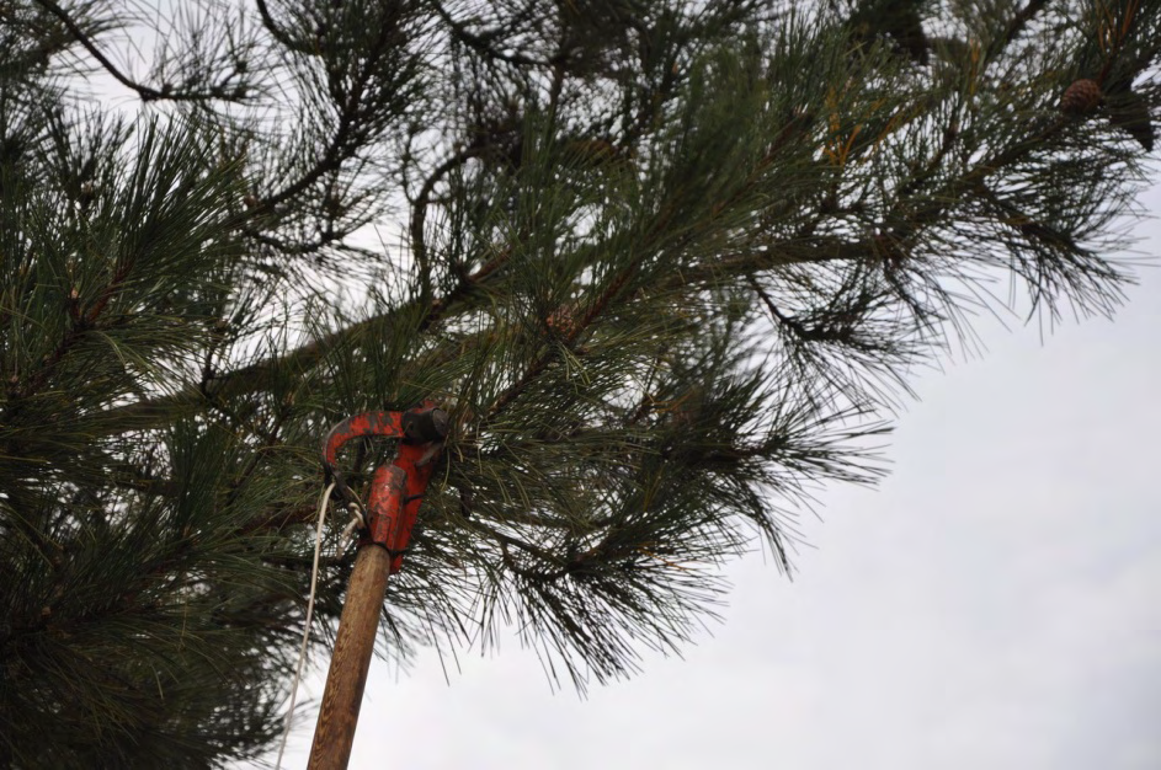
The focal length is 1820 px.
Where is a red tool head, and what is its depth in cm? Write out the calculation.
Position in the image: (384, 485)
Edge pixels: (392, 571), (398, 412)
Apparent size = √((398 - 392)² + (571 - 412)²) = 159 px
True size ≈ 15.2 cm
Depth = focal length × true size / apparent size = 1820 × 15.2 / 159 = 174.0 cm
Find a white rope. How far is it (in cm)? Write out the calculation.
Position in the image: (309, 616)
Edge pixels: (277, 769), (331, 484)
Apparent size = √((331 - 277)² + (769 - 484)²) = 290 px
True size ≈ 25.4 cm
Depth = focal length × true size / apparent size = 1820 × 25.4 / 290 = 159.4 cm
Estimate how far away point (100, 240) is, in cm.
173.1
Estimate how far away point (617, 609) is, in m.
2.193
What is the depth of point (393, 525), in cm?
171.3
